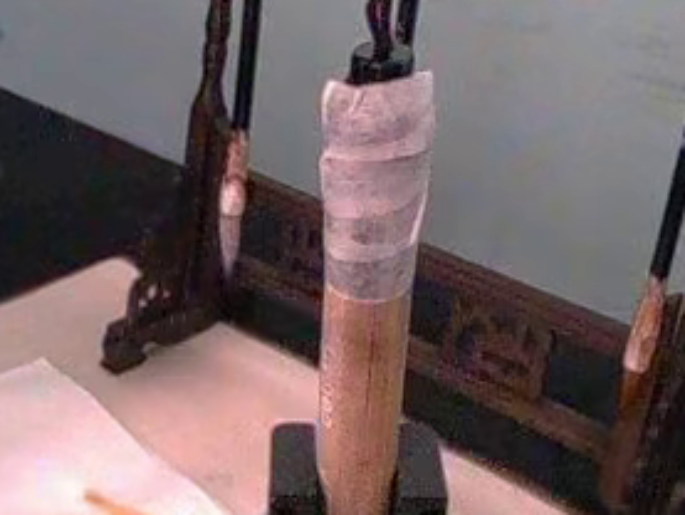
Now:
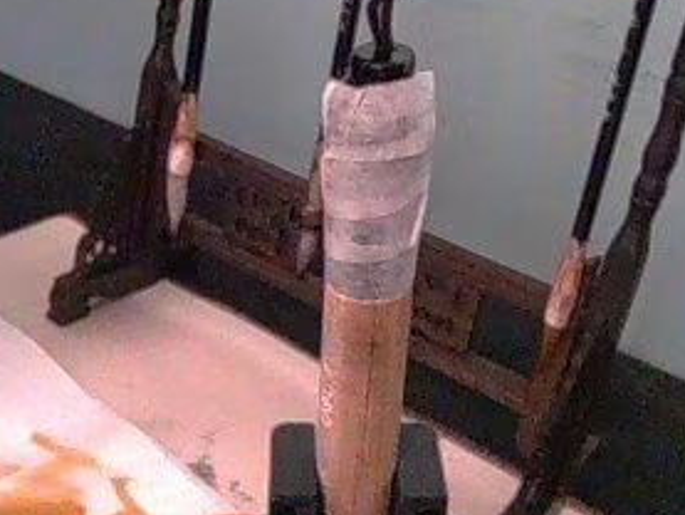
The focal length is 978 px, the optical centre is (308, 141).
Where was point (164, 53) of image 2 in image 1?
[212, 90]
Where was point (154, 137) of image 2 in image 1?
[205, 177]
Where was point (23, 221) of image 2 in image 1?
[75, 267]
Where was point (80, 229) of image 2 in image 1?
[133, 273]
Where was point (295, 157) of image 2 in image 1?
hidden
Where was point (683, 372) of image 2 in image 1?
out of view
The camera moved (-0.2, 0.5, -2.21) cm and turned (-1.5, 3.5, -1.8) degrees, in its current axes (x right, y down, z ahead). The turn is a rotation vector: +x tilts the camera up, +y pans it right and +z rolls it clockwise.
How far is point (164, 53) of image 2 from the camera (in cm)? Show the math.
In image 1: (212, 90)
Lens distortion: small
With the camera's turn undone = (212, 90) rotated by (1.5, -3.5, 1.8) degrees = (153, 60)
Disparity in x = 153 - 164 = -11 px
Pixels from centre = 153 - 308 = -155 px
Depth = (focal length * move right - pixels from centre * move ahead) / disparity = (978 * (-0.2) - (-155) * (-2.21)) / (-11) = (-195.6 - 342.55) / (-11) = -538.15 / (-11) = 48.9 cm
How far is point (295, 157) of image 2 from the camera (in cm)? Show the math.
In image 1: hidden, so can't triangulate
Depth: about 69.6 cm
